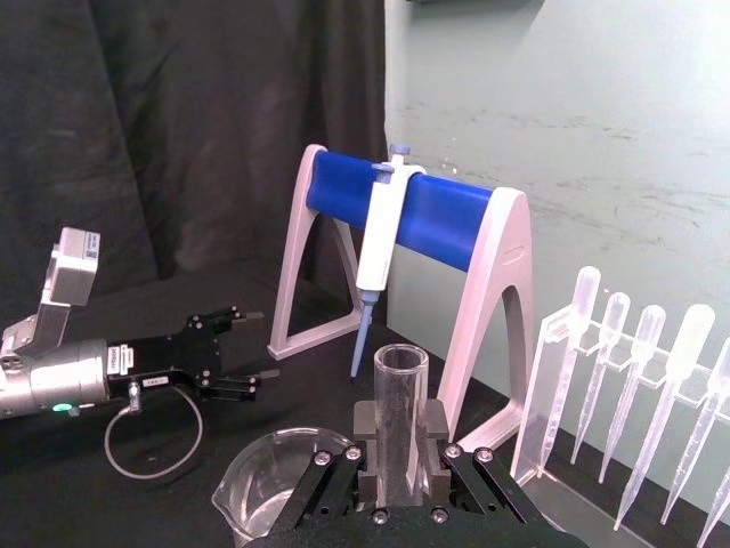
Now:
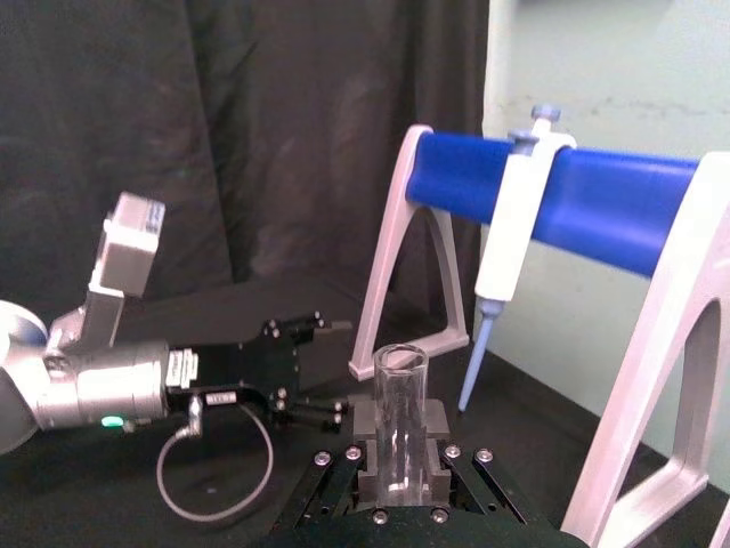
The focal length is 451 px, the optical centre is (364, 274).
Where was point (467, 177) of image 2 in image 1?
[351, 192]
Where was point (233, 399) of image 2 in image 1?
[165, 381]
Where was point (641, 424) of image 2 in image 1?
[465, 376]
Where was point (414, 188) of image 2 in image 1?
[312, 199]
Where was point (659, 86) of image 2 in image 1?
[519, 102]
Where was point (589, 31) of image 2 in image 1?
[466, 51]
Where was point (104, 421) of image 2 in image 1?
[55, 408]
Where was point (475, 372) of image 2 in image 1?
[361, 346]
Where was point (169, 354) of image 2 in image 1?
[108, 349]
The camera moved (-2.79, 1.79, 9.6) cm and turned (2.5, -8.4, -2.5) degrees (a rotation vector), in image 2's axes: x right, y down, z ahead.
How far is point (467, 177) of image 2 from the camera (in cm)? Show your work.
Match in image 1: (351, 192)
Lens distortion: small
Without the rotation = (351, 192) rotated by (-2.5, 8.4, 2.5) degrees = (420, 213)
Disparity in x = 420 - 467 = -47 px
Pixels from centre = 420 - 364 = 56 px
Depth = (focal length * move right - pixels from centre * move ahead) / disparity = (451 * (-2.79) - 56 * 9.6) / (-47) = (-1258.29 - 537.6) / (-47) = -1795.89 / (-47) = 38.2 cm
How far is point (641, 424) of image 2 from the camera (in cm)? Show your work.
Match in image 1: (465, 376)
Lens distortion: small
Without the rotation = (465, 376) rotated by (-2.5, 8.4, 2.5) degrees = (534, 408)
Disparity in x = 534 - 641 = -107 px
Pixels from centre = 534 - 364 = 170 px
Depth = (focal length * move right - pixels from centre * move ahead) / disparity = (451 * (-2.79) - 170 * 9.6) / (-107) = (-1258.29 - 1632) / (-107) = -2890.29 / (-107) = 27.0 cm
